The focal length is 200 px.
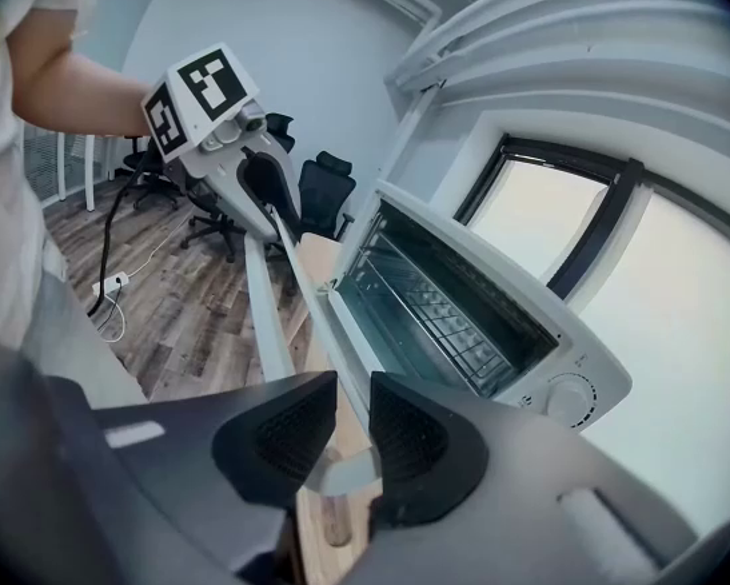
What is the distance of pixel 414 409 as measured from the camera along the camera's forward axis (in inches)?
2.92

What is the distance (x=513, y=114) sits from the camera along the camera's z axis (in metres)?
0.776

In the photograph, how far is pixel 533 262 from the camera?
0.939 m

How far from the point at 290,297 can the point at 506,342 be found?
4.643 ft

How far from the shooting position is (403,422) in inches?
3.14

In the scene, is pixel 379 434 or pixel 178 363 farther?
pixel 178 363

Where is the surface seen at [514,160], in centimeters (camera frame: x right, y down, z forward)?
(105.2, -87.9, 104.3)

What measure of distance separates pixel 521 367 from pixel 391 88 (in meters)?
2.474

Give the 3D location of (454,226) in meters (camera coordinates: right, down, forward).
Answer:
(0.106, -0.076, 0.219)

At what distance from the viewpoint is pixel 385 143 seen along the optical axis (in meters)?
1.781

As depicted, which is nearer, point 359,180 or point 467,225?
point 467,225

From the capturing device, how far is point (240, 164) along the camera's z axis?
0.507ft

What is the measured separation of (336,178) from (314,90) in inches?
36.92

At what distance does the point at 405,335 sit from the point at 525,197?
4.182 feet

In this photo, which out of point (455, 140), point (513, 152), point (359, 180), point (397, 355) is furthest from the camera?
point (359, 180)

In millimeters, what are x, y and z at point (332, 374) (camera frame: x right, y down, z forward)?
(-17, 46, 108)

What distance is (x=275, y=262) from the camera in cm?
163.1

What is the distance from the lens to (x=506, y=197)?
3.716 ft

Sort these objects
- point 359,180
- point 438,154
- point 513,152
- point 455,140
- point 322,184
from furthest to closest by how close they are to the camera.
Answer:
1. point 359,180
2. point 322,184
3. point 438,154
4. point 455,140
5. point 513,152

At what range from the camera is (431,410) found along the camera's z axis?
2.67 inches

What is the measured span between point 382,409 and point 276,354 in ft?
0.247

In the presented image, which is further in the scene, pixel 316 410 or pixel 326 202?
pixel 326 202

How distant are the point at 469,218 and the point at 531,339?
1.476 meters
